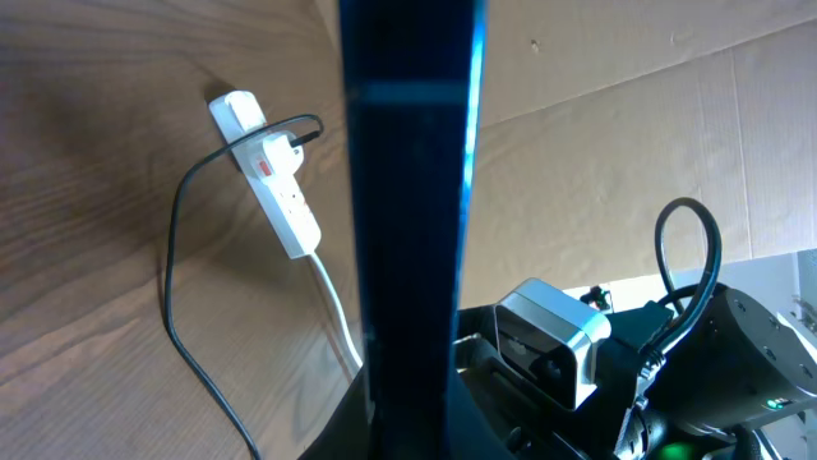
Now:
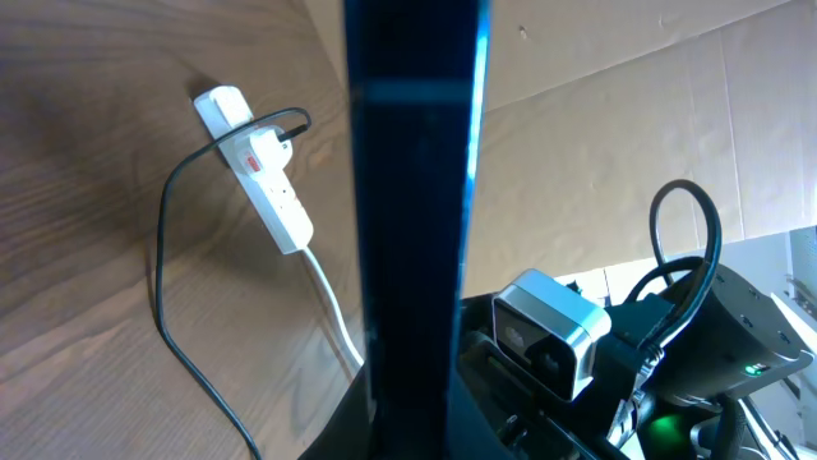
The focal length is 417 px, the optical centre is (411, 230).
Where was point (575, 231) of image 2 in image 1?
[581, 245]
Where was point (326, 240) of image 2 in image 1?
[332, 246]
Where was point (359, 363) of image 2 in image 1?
[359, 367]
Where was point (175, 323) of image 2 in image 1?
[183, 324]
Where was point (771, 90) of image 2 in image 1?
[782, 110]
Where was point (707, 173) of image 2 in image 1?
[716, 191]
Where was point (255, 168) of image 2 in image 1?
[267, 172]
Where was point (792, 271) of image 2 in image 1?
[799, 292]
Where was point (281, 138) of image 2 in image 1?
[293, 144]
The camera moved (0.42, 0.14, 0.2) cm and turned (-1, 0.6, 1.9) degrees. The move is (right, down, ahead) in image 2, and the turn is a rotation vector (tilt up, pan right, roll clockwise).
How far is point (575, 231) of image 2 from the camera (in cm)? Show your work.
Same point in image 1: (581, 245)
Lens distortion: small
Without the rotation = (581, 245) rotated by (1, -0.6, -1.9) degrees = (576, 232)
Shift in x = 576 − 575 = 1 px, too small to triangulate
Depth by eye ≈ 88.0 cm
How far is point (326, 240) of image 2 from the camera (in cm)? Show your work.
Same point in image 1: (332, 246)
Lens distortion: small
Without the rotation = (332, 246) rotated by (1, -0.6, -1.9) degrees = (328, 241)
Shift in x = 328 − 326 = 2 px, too small to triangulate
Depth by eye ≈ 63.0 cm
